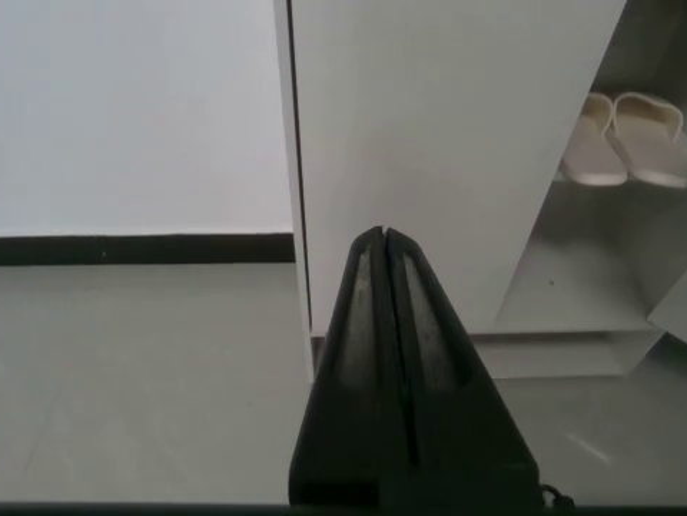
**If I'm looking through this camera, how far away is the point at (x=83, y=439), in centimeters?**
63.2 centimeters.

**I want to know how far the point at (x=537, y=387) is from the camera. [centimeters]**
69.8 centimeters.

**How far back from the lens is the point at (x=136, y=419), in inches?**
25.7 inches.

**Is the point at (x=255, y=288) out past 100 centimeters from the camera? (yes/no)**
No.

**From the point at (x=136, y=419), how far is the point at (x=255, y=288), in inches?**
10.6 inches.

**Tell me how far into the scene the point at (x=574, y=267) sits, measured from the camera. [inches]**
26.8 inches.

